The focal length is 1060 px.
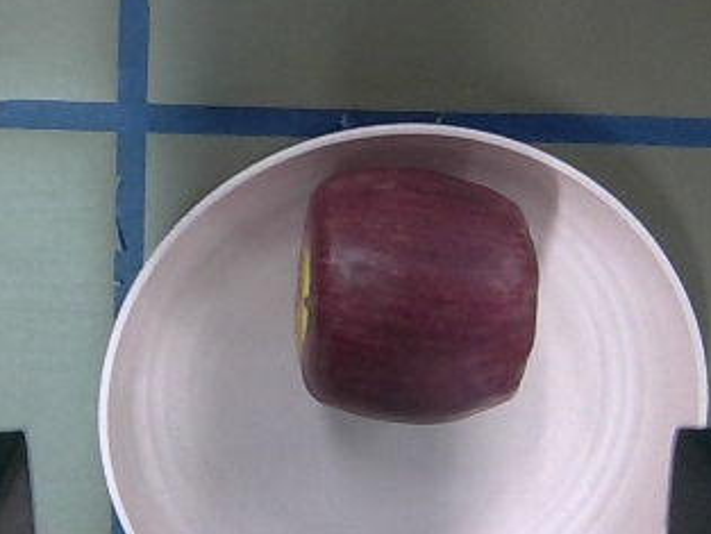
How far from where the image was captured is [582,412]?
1.255 feet

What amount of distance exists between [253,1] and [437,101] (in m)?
0.069

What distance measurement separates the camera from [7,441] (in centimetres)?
14.0

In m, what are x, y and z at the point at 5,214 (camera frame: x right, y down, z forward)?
(-0.118, -0.018, 0.352)

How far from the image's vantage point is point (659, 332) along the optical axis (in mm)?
360

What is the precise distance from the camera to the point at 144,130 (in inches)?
13.71

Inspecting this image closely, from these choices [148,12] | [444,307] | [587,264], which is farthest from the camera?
[587,264]

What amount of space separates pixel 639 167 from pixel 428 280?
113 millimetres

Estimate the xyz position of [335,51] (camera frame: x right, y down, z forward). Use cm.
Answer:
(-0.7, -7.1, 34.6)

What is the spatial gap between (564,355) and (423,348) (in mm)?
103

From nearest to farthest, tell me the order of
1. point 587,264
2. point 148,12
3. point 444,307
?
point 444,307
point 148,12
point 587,264

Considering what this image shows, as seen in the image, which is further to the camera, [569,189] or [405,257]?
[569,189]

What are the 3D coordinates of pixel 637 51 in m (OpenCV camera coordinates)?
(0.092, -0.071, 0.354)

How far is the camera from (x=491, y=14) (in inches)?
13.64

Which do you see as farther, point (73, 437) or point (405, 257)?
point (73, 437)

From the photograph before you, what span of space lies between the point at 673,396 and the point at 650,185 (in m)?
0.071

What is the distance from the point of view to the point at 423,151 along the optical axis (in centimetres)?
33.4

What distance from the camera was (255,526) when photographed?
0.384m

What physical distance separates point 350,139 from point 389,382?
79 mm

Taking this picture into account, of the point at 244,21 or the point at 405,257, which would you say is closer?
the point at 405,257

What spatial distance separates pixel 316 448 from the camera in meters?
0.380

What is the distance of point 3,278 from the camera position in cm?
35.8

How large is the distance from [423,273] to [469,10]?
0.341 feet
